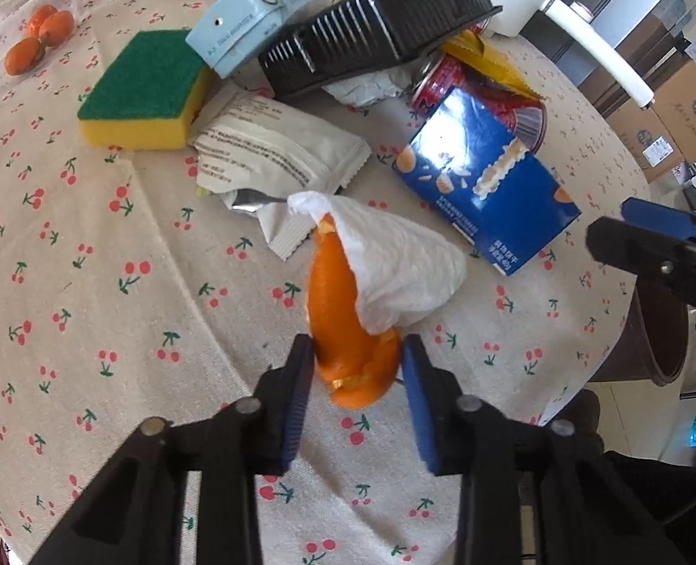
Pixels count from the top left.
The real-world distance between the spot at pixel 226,39 and the black ribbed tray at 376,30 is approximately 7.8 cm.
The real-world distance between the grey snack wrapper at 277,145 and the open blue carton at 486,186 is approximately 10.1 cm.
The real-world distance between the crumpled white tissue at 397,265 and the spot at pixel 246,334 is approximately 6.9 cm.
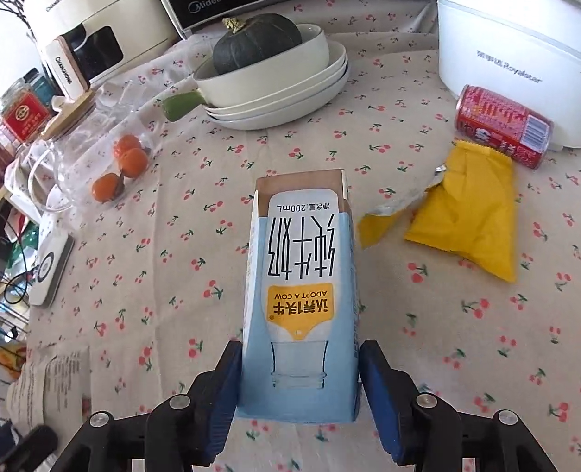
The real-world distance between the spot at pixel 266,389 and the red can at 503,125 is approximately 24.7 cm.
The real-world distance between the light blue milk carton at 299,292 and the spot at pixel 296,265 is approximately 1.2 cm.
The real-world distance between the dark squash at 258,43 and the yellow wrapper at 469,218 is approximately 24.0 cm.
